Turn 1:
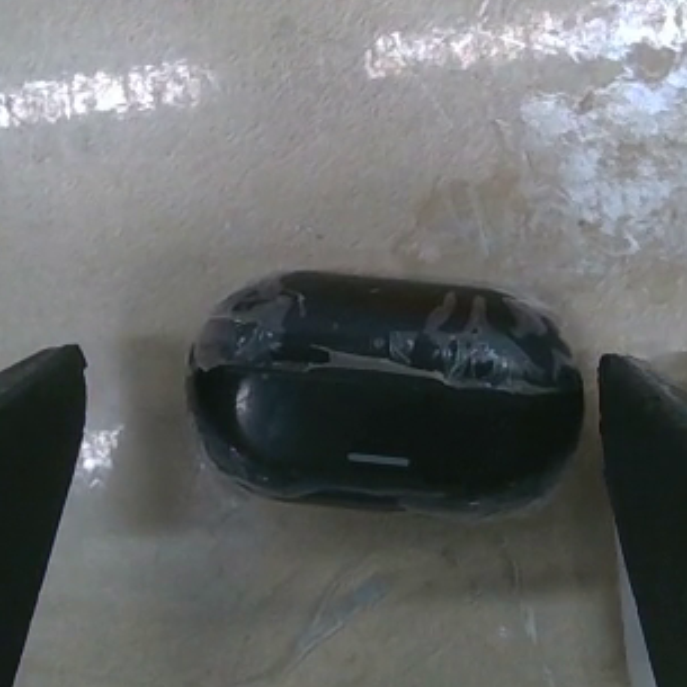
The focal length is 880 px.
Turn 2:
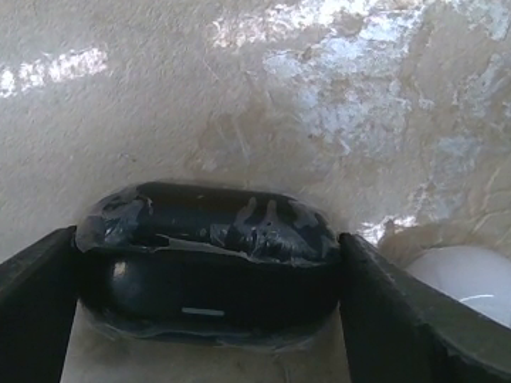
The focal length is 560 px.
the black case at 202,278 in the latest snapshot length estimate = 6cm
